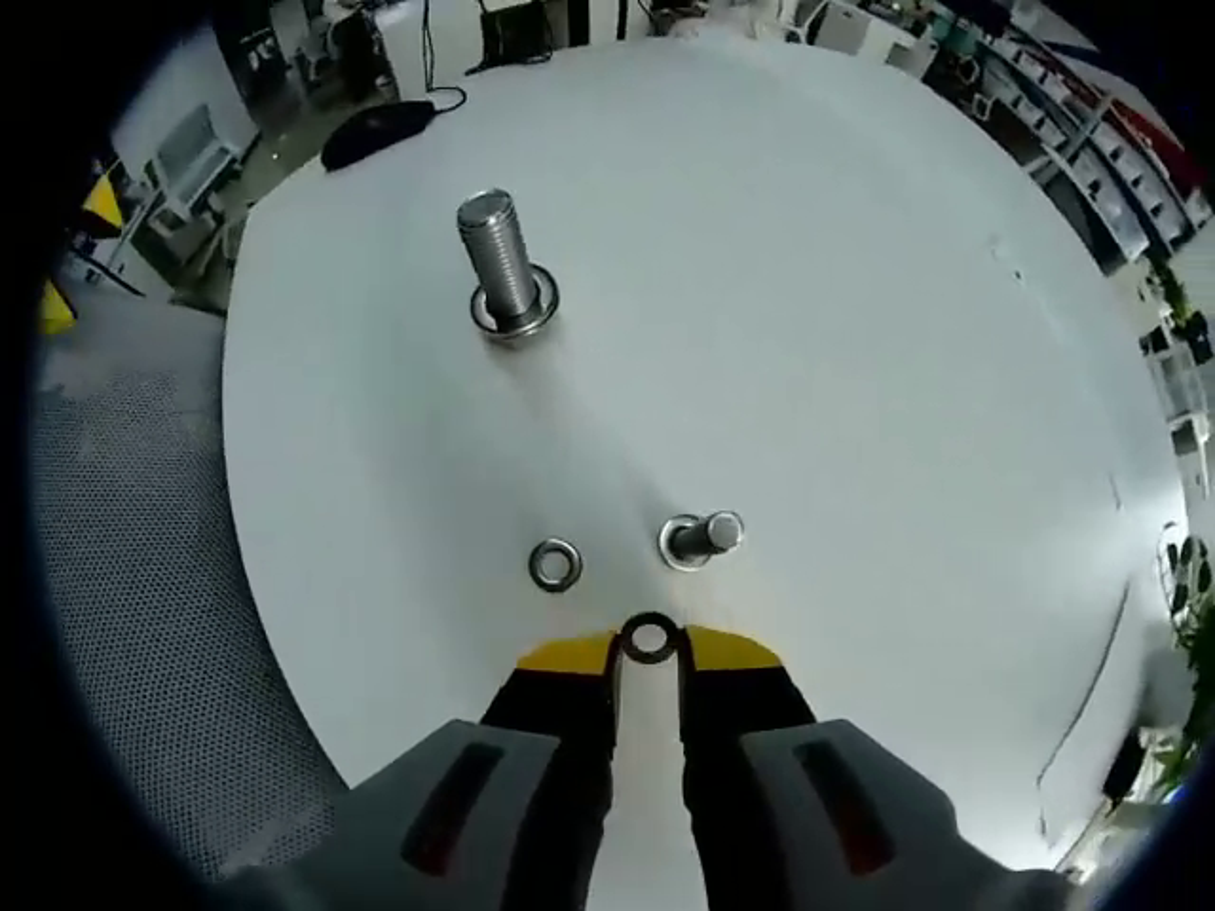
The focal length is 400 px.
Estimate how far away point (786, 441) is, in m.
0.158
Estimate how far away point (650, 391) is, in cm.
16.1
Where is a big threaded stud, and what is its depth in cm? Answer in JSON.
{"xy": [498, 251], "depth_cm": 11.5}
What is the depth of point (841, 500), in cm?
15.2
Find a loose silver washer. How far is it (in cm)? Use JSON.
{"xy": [555, 564], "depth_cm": 14.2}
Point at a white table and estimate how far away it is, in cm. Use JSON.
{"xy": [853, 325], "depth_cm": 17.6}
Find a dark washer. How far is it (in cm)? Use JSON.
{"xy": [650, 638], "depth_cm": 13.3}
